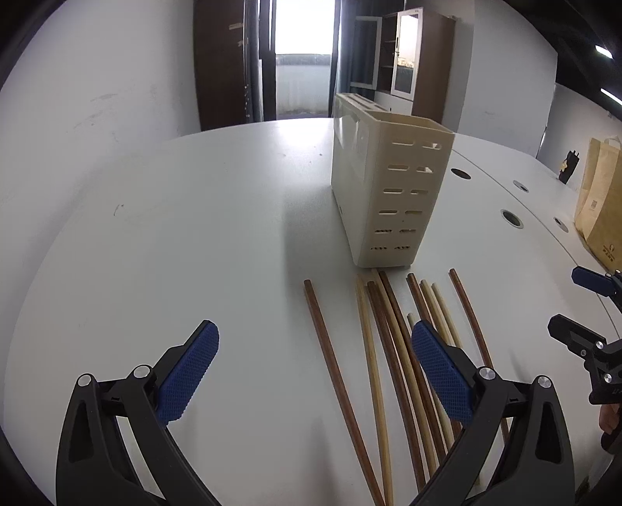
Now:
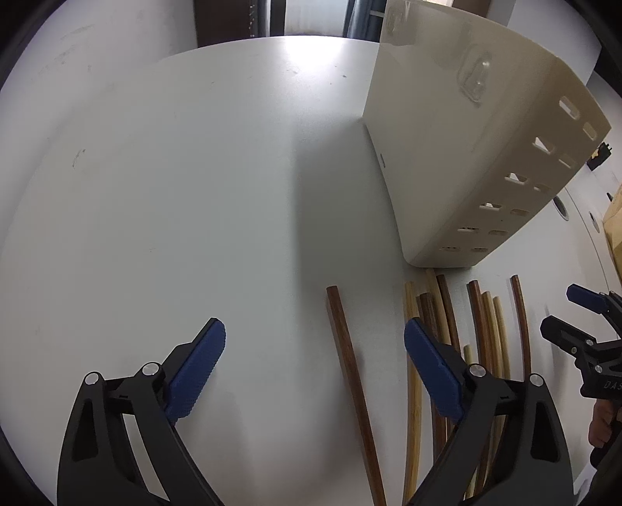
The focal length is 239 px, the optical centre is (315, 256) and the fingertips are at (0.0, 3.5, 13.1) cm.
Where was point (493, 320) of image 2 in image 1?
[433, 302]
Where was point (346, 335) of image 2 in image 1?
[323, 326]
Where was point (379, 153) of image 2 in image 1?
[339, 206]
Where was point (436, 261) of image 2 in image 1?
[373, 260]
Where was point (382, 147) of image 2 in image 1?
[340, 201]
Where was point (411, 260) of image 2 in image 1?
[357, 263]
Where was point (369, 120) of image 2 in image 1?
[333, 185]
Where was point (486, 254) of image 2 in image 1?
[415, 252]
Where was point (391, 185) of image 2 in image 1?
[347, 224]
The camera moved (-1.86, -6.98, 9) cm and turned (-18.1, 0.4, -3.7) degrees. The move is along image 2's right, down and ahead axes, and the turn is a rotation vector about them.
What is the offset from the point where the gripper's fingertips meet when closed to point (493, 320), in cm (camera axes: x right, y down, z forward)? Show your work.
Match in image 1: (433, 302)
Lens distortion: too large to triangulate
Depth ≈ 14.7 cm
Right of the camera ≈ 14.3 cm
Down from the camera ≈ 5.2 cm
Offset = (right, down, depth) − fingertips = (14.3, 5.2, 14.7) − (0.0, 3.5, 13.1) = (14.3, 1.7, 1.6) cm
Would the fingertips close on that exact spot? no
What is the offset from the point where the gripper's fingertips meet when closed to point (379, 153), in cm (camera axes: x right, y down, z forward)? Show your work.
Match in image 1: (339, 206)
Lens distortion: too large to triangulate
Depth ≈ 20.4 cm
Right of the camera ≈ 6.1 cm
Down from the camera ≈ -9.7 cm
Offset = (right, down, depth) − fingertips = (6.1, -9.7, 20.4) − (0.0, 3.5, 13.1) = (6.1, -13.2, 7.3) cm
Would the fingertips close on that exact spot? no
